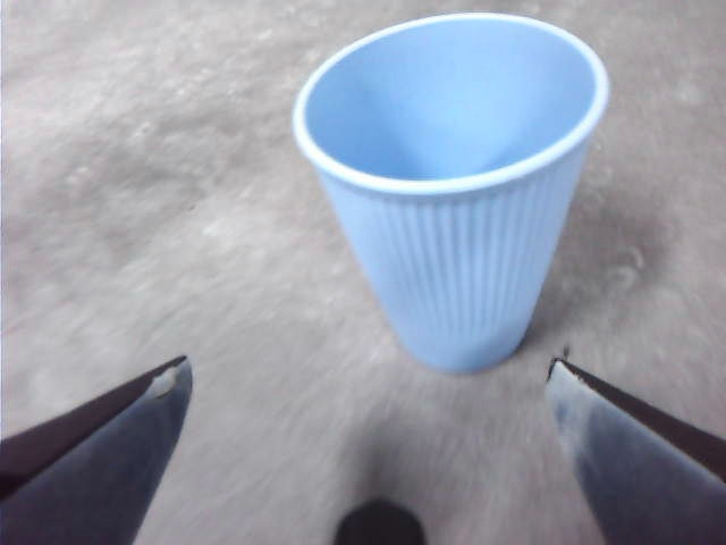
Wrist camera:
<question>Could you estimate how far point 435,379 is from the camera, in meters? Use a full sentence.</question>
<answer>In camera coordinates, point 435,379 has a depth of 0.20m.</answer>
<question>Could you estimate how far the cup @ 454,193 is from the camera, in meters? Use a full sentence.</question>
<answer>In camera coordinates, the cup @ 454,193 has a depth of 0.12m.</answer>
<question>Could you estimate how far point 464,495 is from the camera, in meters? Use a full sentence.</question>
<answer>In camera coordinates, point 464,495 has a depth of 0.17m.</answer>
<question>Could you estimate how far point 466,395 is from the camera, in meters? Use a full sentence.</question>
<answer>In camera coordinates, point 466,395 has a depth of 0.19m.</answer>
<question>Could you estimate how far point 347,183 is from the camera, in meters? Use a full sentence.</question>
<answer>In camera coordinates, point 347,183 has a depth of 0.13m.</answer>
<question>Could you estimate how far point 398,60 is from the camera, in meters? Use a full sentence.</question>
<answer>In camera coordinates, point 398,60 has a depth of 0.17m.</answer>
